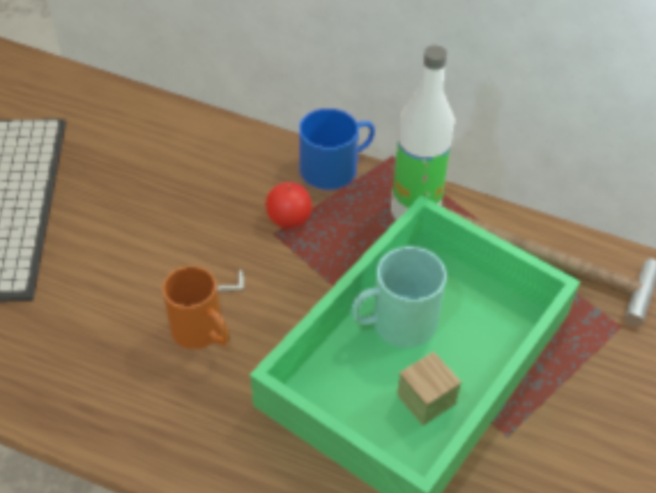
From the viewpoint of this photo, the keyboard at column 3, row 213 is 1.4 m away.
Measured from the camera, the bottle at column 424, row 139 is 1.2 m away.
The estimated depth of the mug at column 196, row 319 from the camera is 1.2 m.
Taking depth into account, the block at column 429, row 388 and the keyboard at column 3, row 213 are 0.7 m apart.
In the comparison between the spot at column 438, row 199 and the block at column 429, row 388, the closer to the camera is the block at column 429, row 388.
Between the spot at column 10, row 116 and the spot at column 378, row 425, the lens is nearest to the spot at column 378, row 425.
Of the spot at column 535, row 249 and the spot at column 484, row 461, the more distant from the viewpoint is the spot at column 535, row 249.
From where the picture was taken, the spot at column 348, row 167 is about 1.4 m away.
